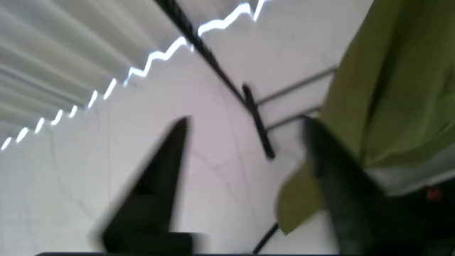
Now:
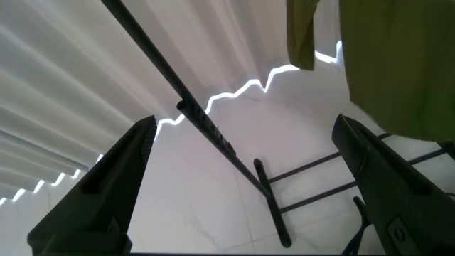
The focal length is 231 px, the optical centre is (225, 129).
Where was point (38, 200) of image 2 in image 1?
[41, 141]
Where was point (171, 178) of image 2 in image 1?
[165, 108]
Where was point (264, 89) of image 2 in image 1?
[253, 17]
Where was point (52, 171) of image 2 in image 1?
[50, 108]
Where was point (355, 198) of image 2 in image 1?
hidden
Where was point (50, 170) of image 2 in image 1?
[49, 107]
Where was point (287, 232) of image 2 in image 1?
[271, 148]
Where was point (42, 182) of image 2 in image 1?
[42, 120]
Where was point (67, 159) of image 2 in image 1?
[62, 96]
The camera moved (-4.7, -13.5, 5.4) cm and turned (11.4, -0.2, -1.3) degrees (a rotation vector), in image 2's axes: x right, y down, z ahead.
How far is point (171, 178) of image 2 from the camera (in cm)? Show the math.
Match in image 1: (165, 108)
Lens distortion: small
With the camera's turn undone = (165, 108) rotated by (-11.4, 0.2, 1.3) degrees = (166, 153)
Disparity in y = 153 − 178 = -25 px
Pixels from centre = 153 − 129 = 24 px
Depth = (focal length × move down − pixels from centre × move ahead) / disparity = (231 × (-13.5) − 24 × 5.4) / (-25) = (-3118.5 − 129.6) / (-25) = -3248.1 / (-25) = 129.9 cm
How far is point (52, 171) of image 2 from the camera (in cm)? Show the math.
Match in image 1: (50, 108)
Lens distortion: small
With the camera's turn undone = (50, 108) rotated by (-11.4, 0.2, 1.3) degrees = (51, 150)
Disparity in y = 150 − 171 = -21 px
Pixels from centre = 150 − 129 = 21 px
Depth = (focal length × move down − pixels from centre × move ahead) / disparity = (231 × (-13.5) − 21 × 5.4) / (-21) = (-3118.5 − 113.4) / (-21) = -3231.9 / (-21) = 153.9 cm
